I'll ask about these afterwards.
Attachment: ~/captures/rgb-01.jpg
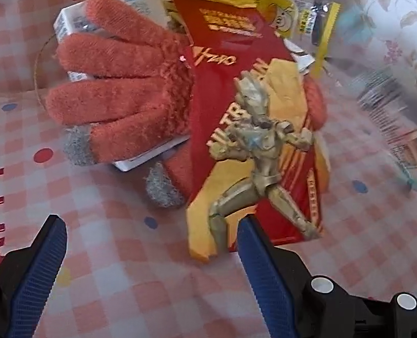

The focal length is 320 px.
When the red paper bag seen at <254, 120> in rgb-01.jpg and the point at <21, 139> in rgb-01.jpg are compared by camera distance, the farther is the point at <21, 139> in rgb-01.jpg.
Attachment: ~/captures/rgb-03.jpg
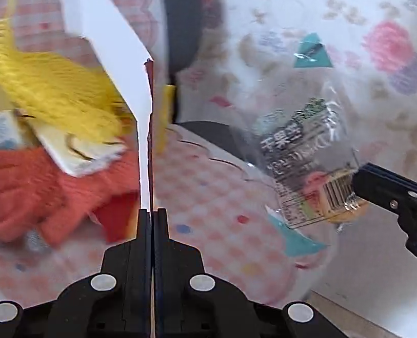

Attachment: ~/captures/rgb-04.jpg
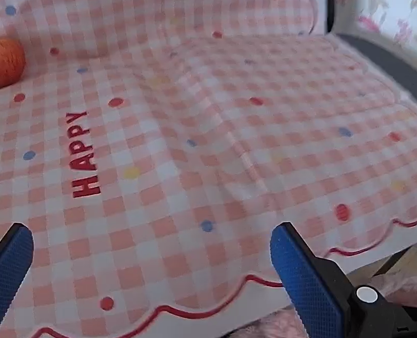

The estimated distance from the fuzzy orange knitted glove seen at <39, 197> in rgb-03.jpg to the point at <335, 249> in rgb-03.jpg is 35 cm.
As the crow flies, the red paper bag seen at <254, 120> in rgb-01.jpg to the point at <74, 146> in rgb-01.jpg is 10 cm.
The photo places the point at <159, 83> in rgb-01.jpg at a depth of 18 cm.
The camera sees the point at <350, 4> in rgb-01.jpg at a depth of 61 cm.
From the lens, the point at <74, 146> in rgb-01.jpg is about 16 cm away.
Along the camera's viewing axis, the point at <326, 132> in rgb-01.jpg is 29 cm out.
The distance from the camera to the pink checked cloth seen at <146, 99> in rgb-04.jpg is 31 cm.
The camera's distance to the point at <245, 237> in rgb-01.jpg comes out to 11 cm.
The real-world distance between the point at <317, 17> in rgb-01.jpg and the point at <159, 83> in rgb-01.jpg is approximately 23 cm.
